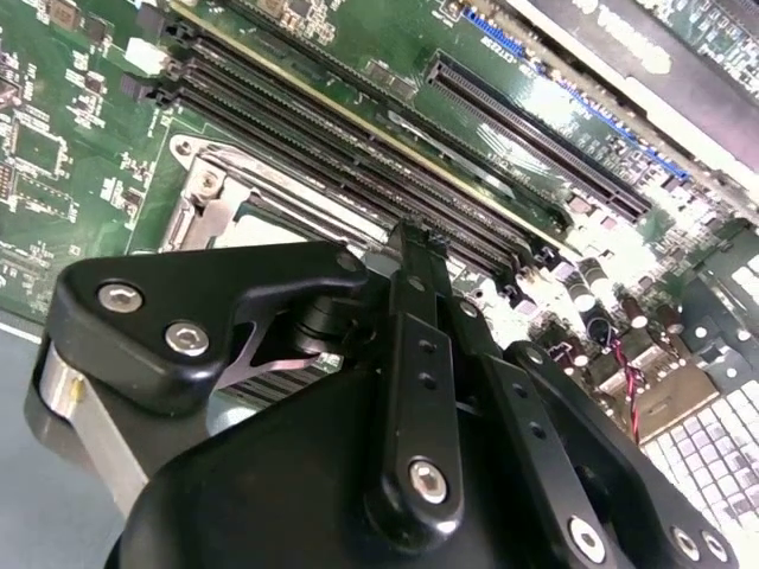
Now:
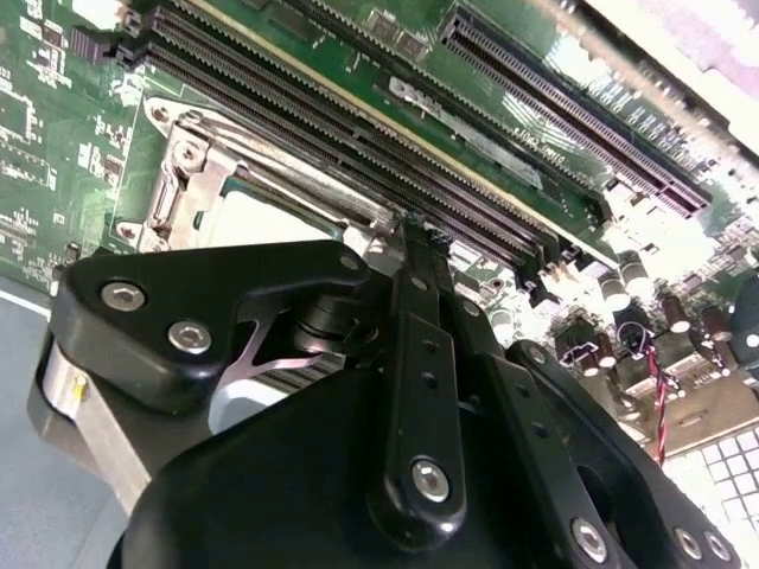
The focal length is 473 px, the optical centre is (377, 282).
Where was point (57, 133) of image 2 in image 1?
[84, 169]
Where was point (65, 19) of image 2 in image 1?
[109, 70]
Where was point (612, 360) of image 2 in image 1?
[585, 359]
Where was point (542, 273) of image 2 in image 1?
[519, 276]
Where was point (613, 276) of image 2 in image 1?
[578, 281]
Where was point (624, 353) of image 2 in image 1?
[594, 355]
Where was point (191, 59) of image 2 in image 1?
[215, 101]
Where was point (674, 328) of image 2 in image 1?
[634, 324]
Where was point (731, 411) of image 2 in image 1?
[690, 394]
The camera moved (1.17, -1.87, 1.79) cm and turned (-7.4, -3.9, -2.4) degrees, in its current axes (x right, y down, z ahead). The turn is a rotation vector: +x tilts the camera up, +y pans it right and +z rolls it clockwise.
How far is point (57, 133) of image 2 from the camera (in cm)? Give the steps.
Same point in image 1: (84, 169)
Lens distortion: small
Without the rotation = (84, 169) rotated by (7.4, 3.9, 2.4) degrees = (122, 96)
Shift in x = 122 − 57 = 65 px
Pixels from centre = 122 − 377 = -255 px
Depth = (focal length × move right − pixels from centre × move ahead) / shift = (473 × 1.17 − (-255) × 1.79) / 65 = (553.41 − (-456.45)) / 65 = 1009.86 / 65 = 15.5 cm
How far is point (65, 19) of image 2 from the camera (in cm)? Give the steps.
Same point in image 1: (109, 70)
Lens distortion: small
Without the rotation = (109, 70) rotated by (7.4, 3.9, 2.4) degrees = (144, -10)
Shift in x = 144 − 65 = 79 px
Pixels from centre = 144 − 377 = -233 px
Depth = (focal length × move right − pixels from centre × move ahead) / shift = (473 × 1.17 − (-233) × 1.79) / 79 = (553.41 − (-417.07)) / 79 = 970.48 / 79 = 12.3 cm
